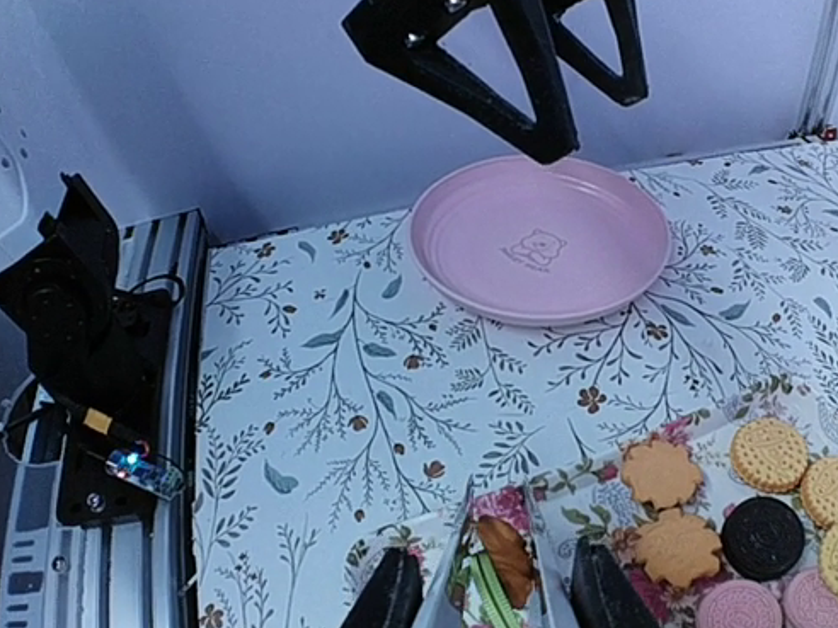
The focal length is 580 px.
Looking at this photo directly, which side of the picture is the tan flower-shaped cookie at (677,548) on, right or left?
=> right
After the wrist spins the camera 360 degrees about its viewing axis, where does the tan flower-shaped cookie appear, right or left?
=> right
